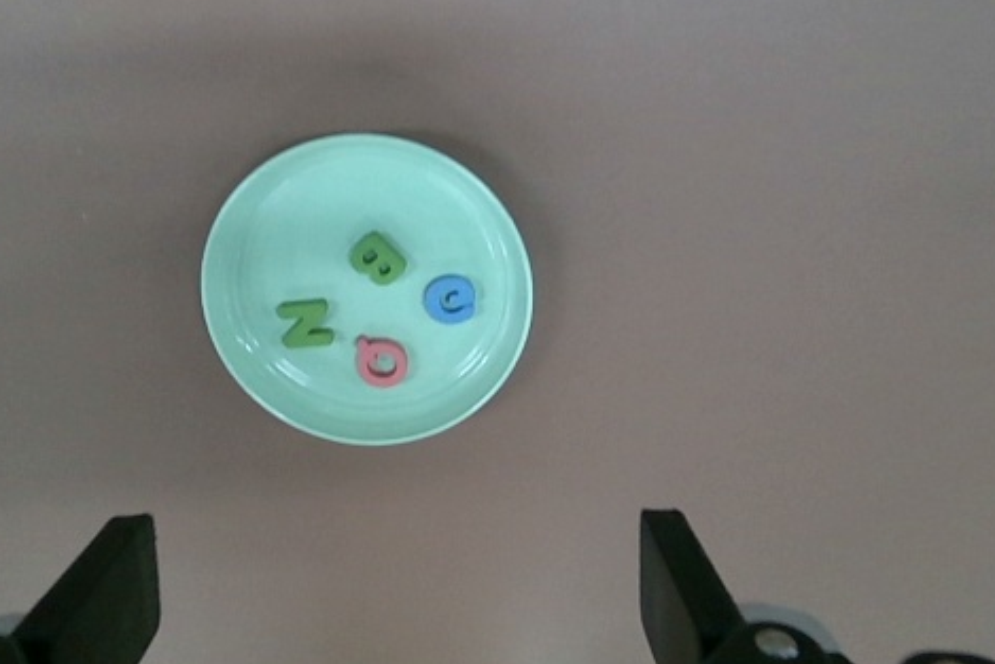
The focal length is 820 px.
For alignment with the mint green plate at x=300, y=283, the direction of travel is left.
